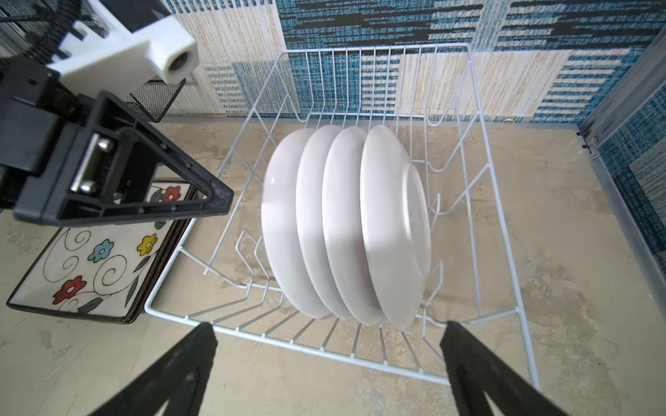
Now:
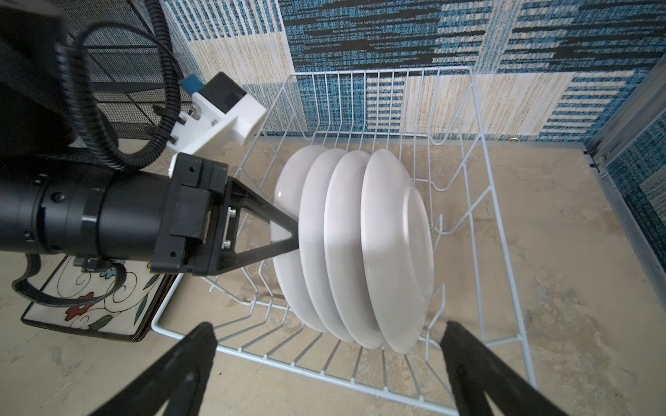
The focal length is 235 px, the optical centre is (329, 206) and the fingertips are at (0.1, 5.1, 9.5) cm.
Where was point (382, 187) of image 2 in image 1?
[381, 166]
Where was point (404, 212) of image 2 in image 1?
[404, 191]
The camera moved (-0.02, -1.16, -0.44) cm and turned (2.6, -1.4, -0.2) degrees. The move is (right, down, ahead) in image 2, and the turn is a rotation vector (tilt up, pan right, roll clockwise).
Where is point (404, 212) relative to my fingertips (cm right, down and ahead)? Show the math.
In image 1: (404, 191)
Lens distortion: small, but non-square pixels can throw off triangulation
Depth by eye ≈ 19.7 cm
Right of the camera = (x - centre x) × depth / focal length = (404 - 329) × 19.7 / 235 = 6.3 cm
Down from the camera = (y - centre y) × depth / focal length = (212 - 206) × 19.7 / 235 = 0.5 cm
From the fingertips = (right, down, depth) - fingertips = (6.3, 0.5, 19.7) - (0.1, 5.1, 9.5) = (6.2, -4.6, 10.2) cm
Between the fingers? no
